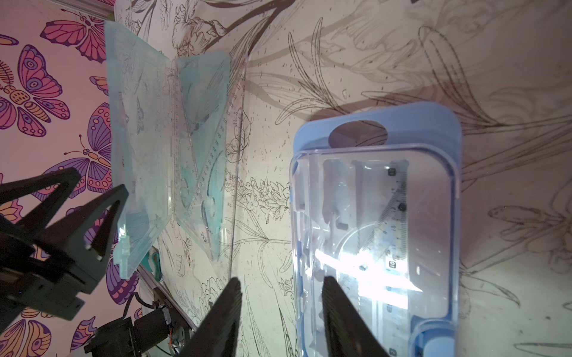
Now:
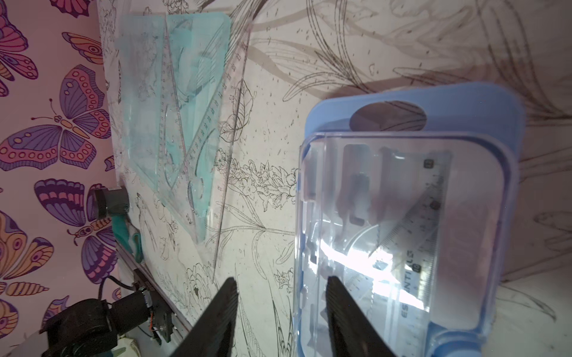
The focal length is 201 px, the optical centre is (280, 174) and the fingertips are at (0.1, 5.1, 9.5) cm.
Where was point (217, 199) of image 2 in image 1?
[227, 215]
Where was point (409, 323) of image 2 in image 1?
[392, 316]
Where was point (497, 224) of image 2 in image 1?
[451, 221]
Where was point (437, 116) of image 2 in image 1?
[396, 131]
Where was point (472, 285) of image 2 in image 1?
[438, 276]
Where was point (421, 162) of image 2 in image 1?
[386, 171]
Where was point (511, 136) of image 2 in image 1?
[452, 145]
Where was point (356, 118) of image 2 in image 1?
[334, 136]
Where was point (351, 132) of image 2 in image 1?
[329, 149]
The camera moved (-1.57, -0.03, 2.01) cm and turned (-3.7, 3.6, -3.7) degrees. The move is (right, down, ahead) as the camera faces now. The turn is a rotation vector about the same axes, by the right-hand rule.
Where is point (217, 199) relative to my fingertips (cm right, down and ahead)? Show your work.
In image 1: (227, 215)
Lens distortion: small
Corrected for the turn = (227, 215) rotated by (3.7, -3.6, 3.7) degrees = (212, 198)
Parallax in x = 212 − 217 = -5 px, too small to triangulate
Depth by eye ≈ 24.8 cm
Right of the camera ≈ -7.8 cm
Down from the camera ≈ 2.8 cm
From the fingertips = (right, down, depth) − fingertips = (-7.8, 2.8, 24.8) − (0.1, 5.1, 9.5) = (-7.9, -2.3, 15.3) cm
Would closing now pinch that exact spot? no
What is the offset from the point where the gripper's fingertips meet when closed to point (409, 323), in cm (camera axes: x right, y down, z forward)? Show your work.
In image 1: (392, 316)
Lens distortion: small
Corrected for the turn = (392, 316) rotated by (3.7, -3.6, 3.7) degrees = (364, 299)
Parallax in x = 364 − 409 = -45 px
Pixels from centre = 364 − 280 = 84 px
Depth = (focal length × move right − pixels from centre × move ahead) ÷ parallax = (201 × (-1.57) − 84 × 2.01) ÷ (-45) = (-315.57 − 168.84) ÷ (-45) = -484.41 ÷ (-45) = 10.8 cm
Right of the camera ≈ 6.9 cm
Down from the camera ≈ 7.5 cm
From the fingertips = (right, down, depth) − fingertips = (6.9, 7.5, 10.8) − (0.1, 5.1, 9.5) = (6.8, 2.4, 1.3) cm
Would closing now pinch that exact spot? no
